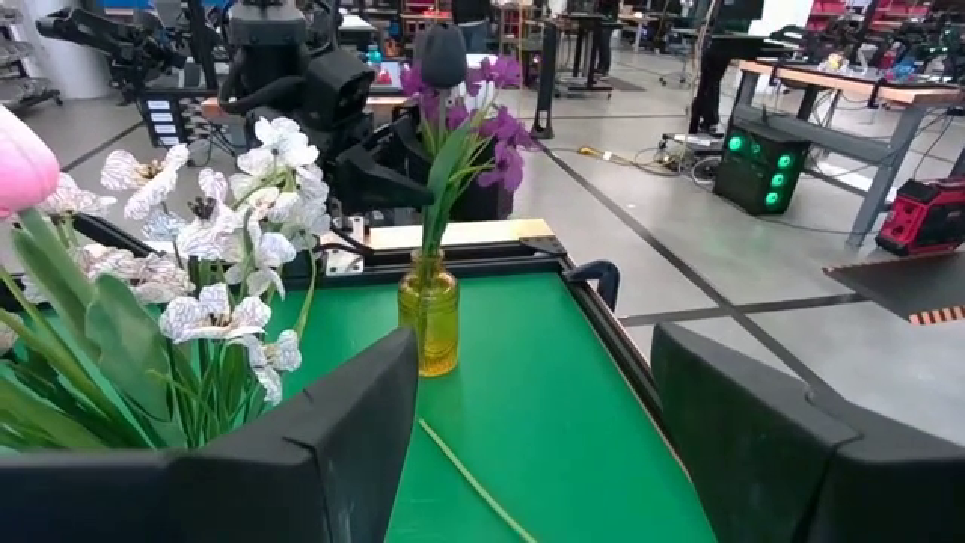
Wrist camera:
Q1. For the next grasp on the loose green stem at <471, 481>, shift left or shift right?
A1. left

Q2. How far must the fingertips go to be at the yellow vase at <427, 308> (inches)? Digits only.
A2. 15.1

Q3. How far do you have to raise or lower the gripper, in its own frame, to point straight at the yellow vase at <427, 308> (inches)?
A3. down 5.9

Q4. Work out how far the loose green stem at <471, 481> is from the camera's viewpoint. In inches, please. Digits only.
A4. 16.1

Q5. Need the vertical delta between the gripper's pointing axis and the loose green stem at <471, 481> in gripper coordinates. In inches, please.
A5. down 10.0

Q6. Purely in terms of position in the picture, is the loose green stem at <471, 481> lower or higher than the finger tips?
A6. lower

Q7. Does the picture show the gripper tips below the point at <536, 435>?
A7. no

